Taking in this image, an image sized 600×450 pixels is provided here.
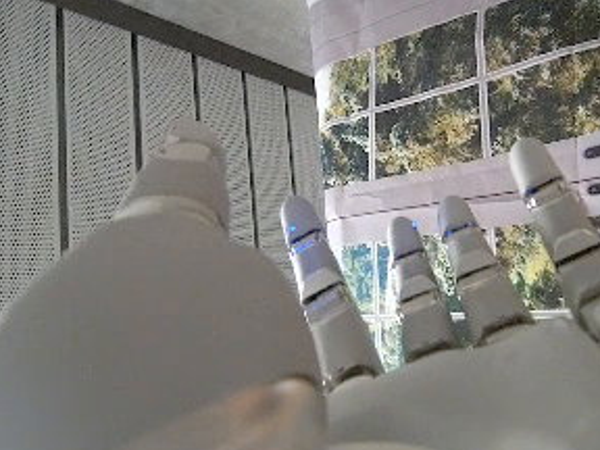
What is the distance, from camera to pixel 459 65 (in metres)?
0.72

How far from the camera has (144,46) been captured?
153.5cm

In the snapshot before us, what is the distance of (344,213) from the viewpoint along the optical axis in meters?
0.81

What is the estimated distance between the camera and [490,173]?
655 millimetres

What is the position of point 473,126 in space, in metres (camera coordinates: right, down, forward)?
(0.271, -0.140, 0.685)

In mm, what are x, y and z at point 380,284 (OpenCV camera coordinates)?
(136, 90, 751)

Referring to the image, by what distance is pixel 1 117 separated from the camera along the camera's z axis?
4.103ft

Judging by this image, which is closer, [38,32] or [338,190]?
[338,190]

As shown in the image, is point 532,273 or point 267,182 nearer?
point 532,273

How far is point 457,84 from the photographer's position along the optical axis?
2.341 ft

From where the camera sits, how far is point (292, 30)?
168.7 cm

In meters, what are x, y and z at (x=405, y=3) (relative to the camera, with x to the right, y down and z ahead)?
(0.193, -0.366, 0.819)

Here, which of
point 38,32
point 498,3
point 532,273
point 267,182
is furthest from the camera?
point 267,182

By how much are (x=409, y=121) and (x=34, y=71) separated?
40.83 inches

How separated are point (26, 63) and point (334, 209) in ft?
3.13

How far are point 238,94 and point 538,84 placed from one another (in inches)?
50.05

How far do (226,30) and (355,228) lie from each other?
3.707ft

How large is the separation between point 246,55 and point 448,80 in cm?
121.9

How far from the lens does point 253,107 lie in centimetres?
177.3

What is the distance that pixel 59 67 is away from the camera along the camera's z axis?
135.9cm

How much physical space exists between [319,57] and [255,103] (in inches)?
34.83

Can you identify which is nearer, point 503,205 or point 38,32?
point 503,205

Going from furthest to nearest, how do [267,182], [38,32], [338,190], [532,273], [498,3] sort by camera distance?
1. [267,182]
2. [38,32]
3. [338,190]
4. [498,3]
5. [532,273]
